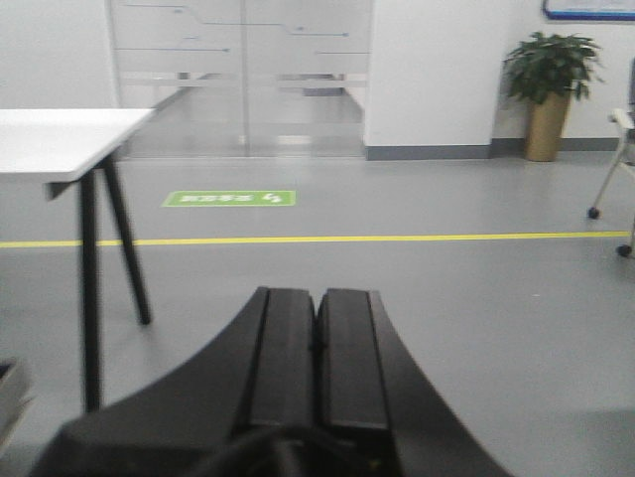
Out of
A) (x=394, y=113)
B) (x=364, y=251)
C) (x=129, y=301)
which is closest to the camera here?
(x=129, y=301)

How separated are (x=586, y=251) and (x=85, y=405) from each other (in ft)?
7.178

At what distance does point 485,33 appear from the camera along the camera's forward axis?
3368 millimetres

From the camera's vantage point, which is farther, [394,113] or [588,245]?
[394,113]

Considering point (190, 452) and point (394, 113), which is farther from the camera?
point (394, 113)

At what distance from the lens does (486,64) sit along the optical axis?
3.441m

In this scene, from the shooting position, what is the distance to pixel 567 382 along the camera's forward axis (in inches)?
58.63

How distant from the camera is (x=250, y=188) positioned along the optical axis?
3020 mm

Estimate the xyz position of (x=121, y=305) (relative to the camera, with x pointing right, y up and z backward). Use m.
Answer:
(-0.672, -0.326, -1.804)

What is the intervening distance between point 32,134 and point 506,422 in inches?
57.24

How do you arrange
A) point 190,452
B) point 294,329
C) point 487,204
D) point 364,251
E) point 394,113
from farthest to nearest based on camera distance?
point 394,113
point 487,204
point 364,251
point 294,329
point 190,452

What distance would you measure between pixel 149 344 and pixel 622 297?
1.794 m

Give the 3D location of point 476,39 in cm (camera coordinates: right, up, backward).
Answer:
(117.4, 121.2, -337.4)

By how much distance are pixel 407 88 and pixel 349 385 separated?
353.2 cm

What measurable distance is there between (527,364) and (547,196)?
1.725 meters

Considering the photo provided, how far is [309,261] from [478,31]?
2.224 metres

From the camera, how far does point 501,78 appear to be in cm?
355.6

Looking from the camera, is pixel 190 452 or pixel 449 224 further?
pixel 449 224

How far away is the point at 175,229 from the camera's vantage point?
243.2cm

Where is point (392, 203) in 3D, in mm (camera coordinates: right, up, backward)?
(504, 77, -2831)

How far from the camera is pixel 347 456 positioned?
73 millimetres

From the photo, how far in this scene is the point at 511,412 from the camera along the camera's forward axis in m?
1.371

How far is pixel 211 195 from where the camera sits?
2888 millimetres
